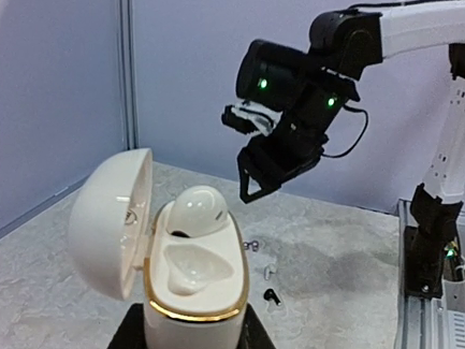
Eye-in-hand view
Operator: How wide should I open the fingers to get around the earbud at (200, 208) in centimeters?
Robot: approx. 1.4 centimetres
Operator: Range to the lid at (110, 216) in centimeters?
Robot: approx. 7.1 centimetres
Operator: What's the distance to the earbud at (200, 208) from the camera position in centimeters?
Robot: approx. 8.8 centimetres
